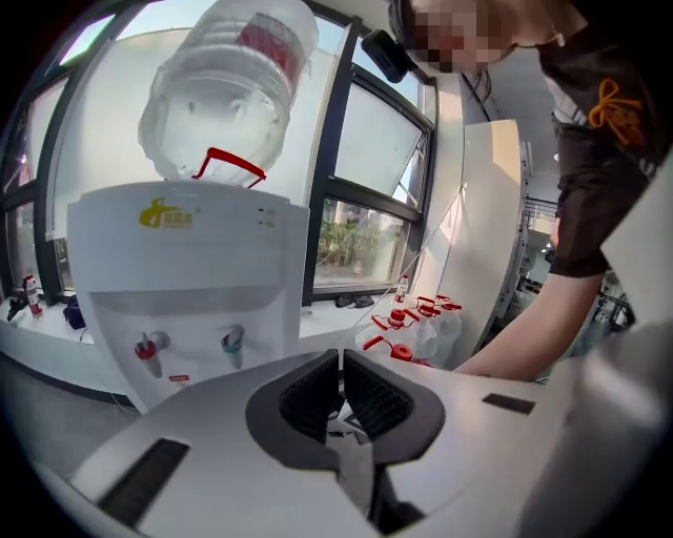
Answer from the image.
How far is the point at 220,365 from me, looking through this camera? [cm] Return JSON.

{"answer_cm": 17.5}

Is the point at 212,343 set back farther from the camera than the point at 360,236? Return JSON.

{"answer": false}

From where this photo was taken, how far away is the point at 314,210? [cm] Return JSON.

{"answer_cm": 75.1}

